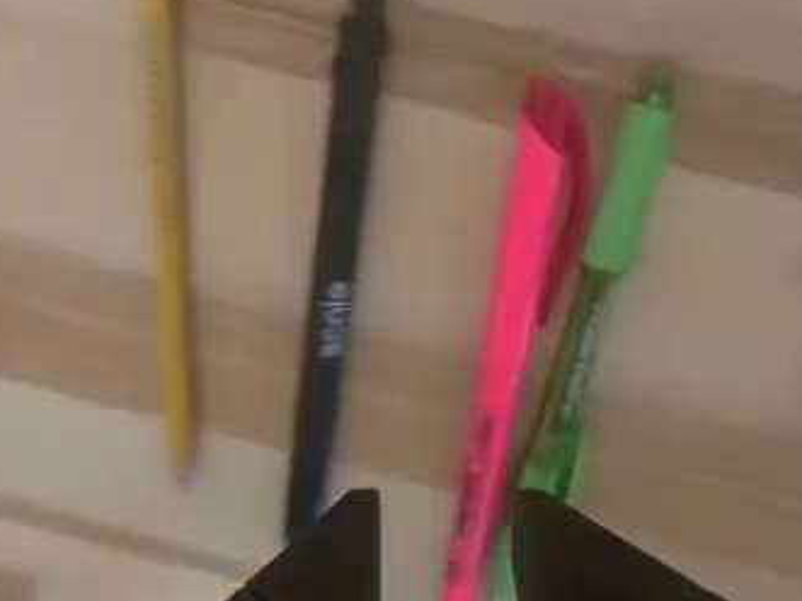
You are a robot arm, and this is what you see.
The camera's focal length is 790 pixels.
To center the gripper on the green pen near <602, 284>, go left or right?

right

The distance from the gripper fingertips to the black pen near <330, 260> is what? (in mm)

90 mm

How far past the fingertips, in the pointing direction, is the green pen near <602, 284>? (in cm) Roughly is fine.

8 cm

